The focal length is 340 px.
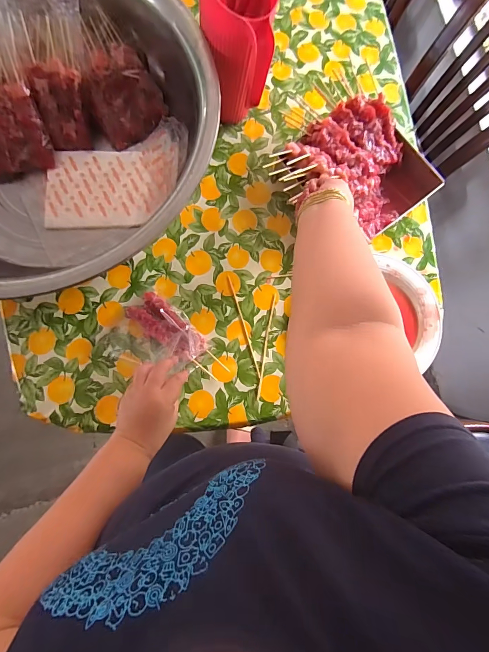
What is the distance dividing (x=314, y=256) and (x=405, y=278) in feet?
1.087

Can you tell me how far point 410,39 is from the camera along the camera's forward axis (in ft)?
3.774

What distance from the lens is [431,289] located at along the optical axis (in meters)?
0.642

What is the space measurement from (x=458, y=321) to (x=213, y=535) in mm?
1205

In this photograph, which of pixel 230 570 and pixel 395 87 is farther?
pixel 395 87

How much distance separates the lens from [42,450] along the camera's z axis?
1.333 metres

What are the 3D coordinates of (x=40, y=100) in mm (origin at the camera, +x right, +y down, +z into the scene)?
(-359, -397, 607)

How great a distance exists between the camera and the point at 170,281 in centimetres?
63.7

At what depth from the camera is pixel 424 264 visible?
67.2cm

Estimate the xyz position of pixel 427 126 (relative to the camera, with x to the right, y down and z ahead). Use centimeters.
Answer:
(55.5, -60.3, 104.3)

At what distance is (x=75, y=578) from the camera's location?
0.768 ft

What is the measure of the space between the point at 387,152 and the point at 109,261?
1.788 ft

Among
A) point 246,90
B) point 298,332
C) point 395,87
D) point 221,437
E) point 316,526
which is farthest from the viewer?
point 221,437

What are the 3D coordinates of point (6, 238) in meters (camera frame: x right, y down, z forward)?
(-0.434, -0.159, 0.628)

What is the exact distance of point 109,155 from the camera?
0.650 m

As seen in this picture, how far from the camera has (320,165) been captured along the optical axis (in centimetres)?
59.9

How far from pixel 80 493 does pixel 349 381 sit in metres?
0.361

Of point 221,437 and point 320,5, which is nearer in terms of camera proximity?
point 320,5

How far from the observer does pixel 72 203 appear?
24.97 inches

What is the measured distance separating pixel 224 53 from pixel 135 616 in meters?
0.679

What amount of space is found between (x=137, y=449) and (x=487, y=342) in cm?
108.6

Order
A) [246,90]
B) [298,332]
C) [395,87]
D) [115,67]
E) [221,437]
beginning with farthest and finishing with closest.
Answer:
[221,437] > [395,87] > [115,67] > [246,90] > [298,332]

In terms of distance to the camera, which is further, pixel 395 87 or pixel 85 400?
pixel 395 87
